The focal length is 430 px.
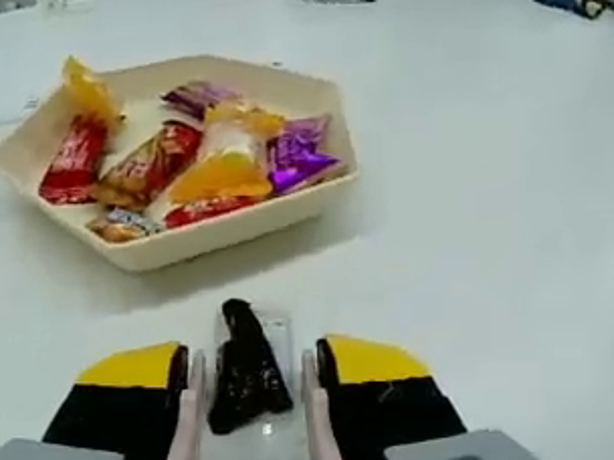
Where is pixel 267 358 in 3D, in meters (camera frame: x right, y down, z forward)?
(-0.013, 0.045, 0.146)

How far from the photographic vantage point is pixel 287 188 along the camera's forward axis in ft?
0.693

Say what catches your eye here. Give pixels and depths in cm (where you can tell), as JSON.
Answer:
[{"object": "beige hexagonal tray", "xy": [134, 251], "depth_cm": 15.4}, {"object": "clear wrapper", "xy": [247, 370]}, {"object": "white round table", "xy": [554, 253], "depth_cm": 20.6}]

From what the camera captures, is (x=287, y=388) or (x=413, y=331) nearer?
(x=287, y=388)

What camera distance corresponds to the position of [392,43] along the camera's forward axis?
0.479 meters

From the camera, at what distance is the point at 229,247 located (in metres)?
0.199

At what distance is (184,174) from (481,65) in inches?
15.08

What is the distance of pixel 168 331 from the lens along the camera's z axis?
0.160 metres

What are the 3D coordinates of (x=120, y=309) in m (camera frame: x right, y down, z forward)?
(-0.076, 0.036, 0.165)

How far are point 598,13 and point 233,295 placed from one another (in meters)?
1.381

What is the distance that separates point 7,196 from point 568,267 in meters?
0.320

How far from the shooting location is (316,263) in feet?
0.644

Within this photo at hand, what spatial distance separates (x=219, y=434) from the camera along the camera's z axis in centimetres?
13.0

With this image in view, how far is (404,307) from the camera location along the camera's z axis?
0.179m

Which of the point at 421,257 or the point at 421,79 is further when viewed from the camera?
the point at 421,79

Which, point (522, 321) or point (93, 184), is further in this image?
point (93, 184)

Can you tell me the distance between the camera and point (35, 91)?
1.063ft

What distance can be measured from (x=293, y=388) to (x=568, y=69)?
552 mm
